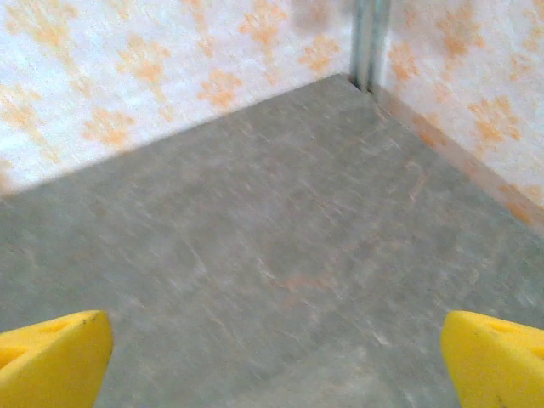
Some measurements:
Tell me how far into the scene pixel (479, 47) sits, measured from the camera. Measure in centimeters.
I'd say 31.6cm.

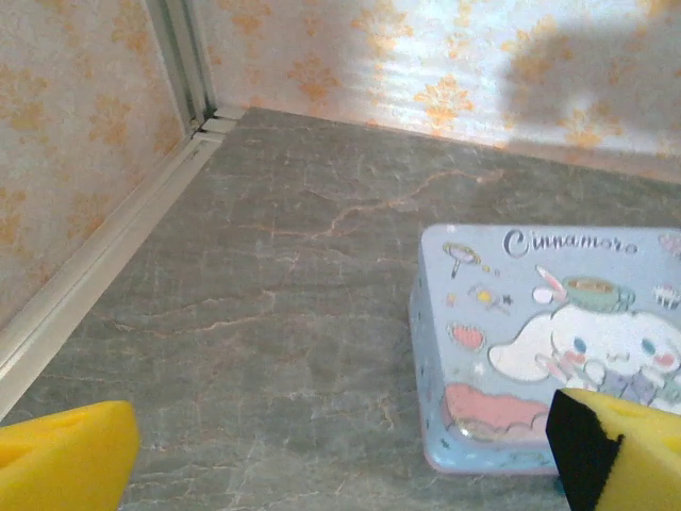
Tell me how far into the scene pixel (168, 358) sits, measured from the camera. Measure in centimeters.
I'd say 28.3cm.

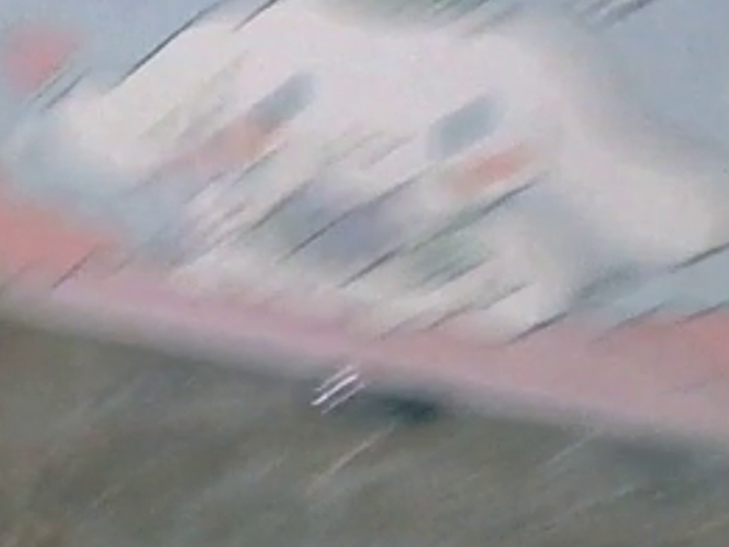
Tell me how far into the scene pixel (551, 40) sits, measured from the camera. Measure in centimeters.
I'd say 19.2cm.

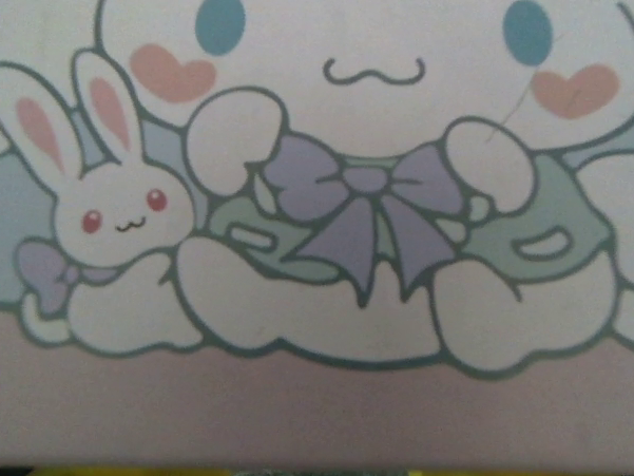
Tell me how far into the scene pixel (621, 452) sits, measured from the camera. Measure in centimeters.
I'd say 5.1cm.

